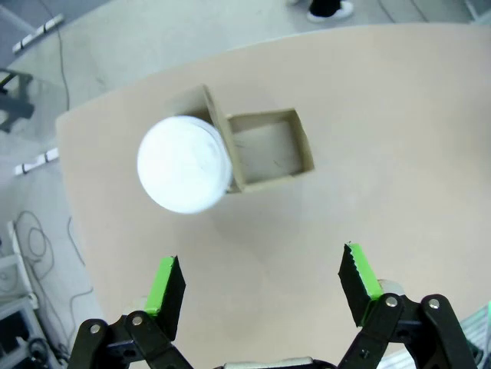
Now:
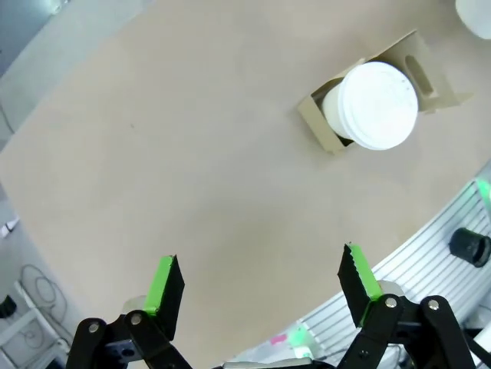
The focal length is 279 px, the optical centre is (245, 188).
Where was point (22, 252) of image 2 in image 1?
[28, 197]
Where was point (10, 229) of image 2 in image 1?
[25, 171]
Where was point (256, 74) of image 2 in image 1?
[373, 157]
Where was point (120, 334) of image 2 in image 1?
on the gripper
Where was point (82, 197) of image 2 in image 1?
[153, 203]
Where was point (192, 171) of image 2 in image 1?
[282, 224]
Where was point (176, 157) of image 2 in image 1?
[272, 206]
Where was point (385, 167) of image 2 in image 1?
[438, 276]
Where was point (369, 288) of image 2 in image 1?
on the gripper
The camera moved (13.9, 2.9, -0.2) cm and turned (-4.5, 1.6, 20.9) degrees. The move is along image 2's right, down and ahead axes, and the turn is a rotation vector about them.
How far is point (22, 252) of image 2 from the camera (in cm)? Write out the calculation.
Same point in image 1: (28, 197)
Lens distortion: too large to triangulate
Depth ~ 136.9 cm
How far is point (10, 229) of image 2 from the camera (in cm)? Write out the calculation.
Same point in image 1: (25, 171)
Lens distortion: too large to triangulate
Depth ~ 135.1 cm
